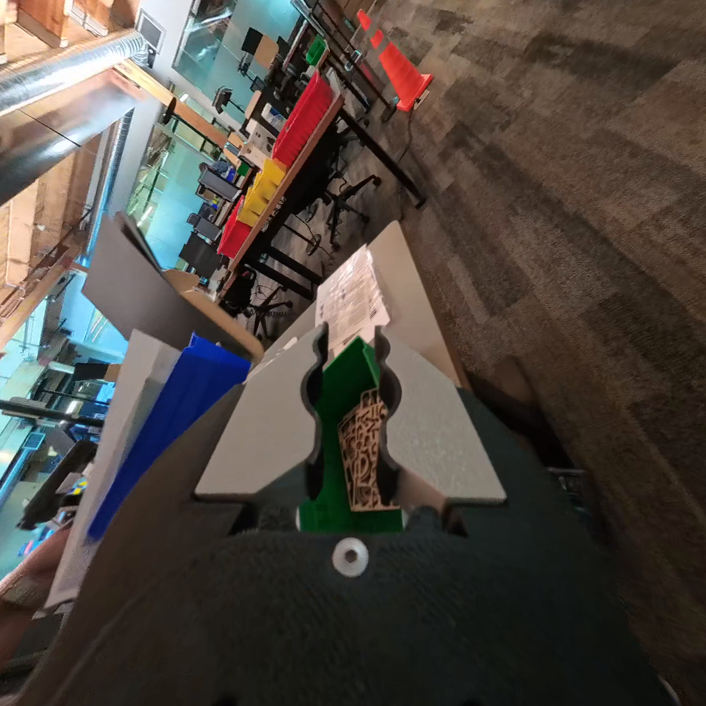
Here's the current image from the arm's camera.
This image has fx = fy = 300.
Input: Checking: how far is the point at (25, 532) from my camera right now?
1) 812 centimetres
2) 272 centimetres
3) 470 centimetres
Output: 3)
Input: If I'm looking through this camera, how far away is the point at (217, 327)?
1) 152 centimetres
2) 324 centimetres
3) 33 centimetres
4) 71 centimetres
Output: 4)
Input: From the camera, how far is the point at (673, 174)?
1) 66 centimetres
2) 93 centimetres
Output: 2)
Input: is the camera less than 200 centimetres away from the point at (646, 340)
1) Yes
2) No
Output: 1)
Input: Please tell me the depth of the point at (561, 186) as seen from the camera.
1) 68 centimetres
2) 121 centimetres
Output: 2)
